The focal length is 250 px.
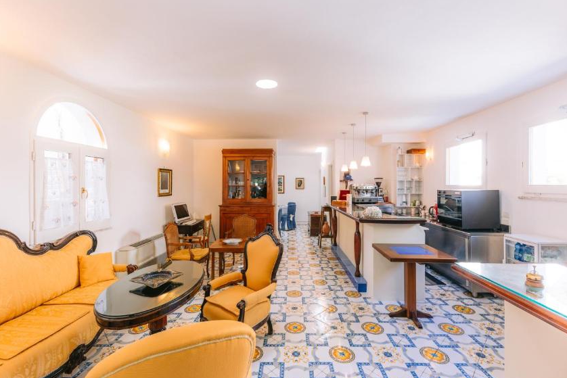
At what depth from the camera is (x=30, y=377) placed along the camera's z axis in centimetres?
155

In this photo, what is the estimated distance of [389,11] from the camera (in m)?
1.62

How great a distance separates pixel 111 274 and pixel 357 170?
5.48 meters

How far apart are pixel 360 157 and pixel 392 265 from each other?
379 centimetres

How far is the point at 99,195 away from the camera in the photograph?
322 centimetres

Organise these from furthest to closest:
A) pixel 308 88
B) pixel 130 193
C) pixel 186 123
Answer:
pixel 186 123 > pixel 130 193 > pixel 308 88

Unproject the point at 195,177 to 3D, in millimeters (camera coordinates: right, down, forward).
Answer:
(-2104, -267, 6024)

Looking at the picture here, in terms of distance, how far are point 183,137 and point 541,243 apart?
597 cm

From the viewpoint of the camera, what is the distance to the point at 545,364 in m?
0.99

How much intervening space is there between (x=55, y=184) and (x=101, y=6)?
194cm

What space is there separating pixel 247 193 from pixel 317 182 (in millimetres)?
4850

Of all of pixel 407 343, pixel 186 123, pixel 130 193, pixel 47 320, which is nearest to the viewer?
pixel 47 320

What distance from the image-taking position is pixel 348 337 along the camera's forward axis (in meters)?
2.35

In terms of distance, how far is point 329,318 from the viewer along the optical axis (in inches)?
106

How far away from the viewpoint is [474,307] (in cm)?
292

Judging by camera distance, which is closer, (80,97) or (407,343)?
(407,343)

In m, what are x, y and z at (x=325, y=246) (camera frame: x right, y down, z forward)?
(1.03, 1.39, 5.96)

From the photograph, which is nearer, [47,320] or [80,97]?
[47,320]

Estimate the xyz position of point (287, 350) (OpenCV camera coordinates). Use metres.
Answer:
(0.04, 1.44, 2.18)

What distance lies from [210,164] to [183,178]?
0.74m

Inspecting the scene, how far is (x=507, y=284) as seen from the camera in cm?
99

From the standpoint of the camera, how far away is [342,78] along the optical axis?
266cm

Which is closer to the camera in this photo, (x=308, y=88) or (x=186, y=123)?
(x=308, y=88)
